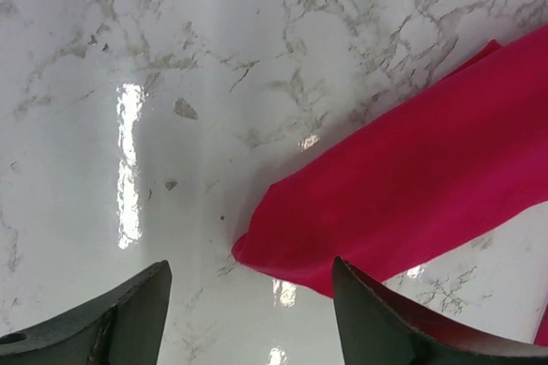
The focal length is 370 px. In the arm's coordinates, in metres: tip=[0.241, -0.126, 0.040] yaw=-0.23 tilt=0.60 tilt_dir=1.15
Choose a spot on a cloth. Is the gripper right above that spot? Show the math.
Cloth: at (452, 162)
Where the gripper would land: (245, 257)
Gap right in the picture ≈ 0.082 m
Gap up in the picture ≈ 0.042 m
Picture right, in the arm's axes = (cos(yaw), sin(yaw)) = (cos(-0.23), sin(-0.23)) = (0.974, -0.228)
Picture up, in the arm's axes = (-sin(yaw), cos(yaw)) = (0.228, 0.974)
Move = gap right × picture right + gap up × picture up = 0.082 × (0.974, -0.228) + 0.042 × (0.228, 0.974) = (0.089, 0.022) m
Target = tip + move = (0.241, -0.126) + (0.089, 0.022) = (0.330, -0.104) m
Distance to move = √(0.089² + 0.022²) = 0.092 m
Lined up (within 0.02 m)? 0.092 ≥ 0.02, so no
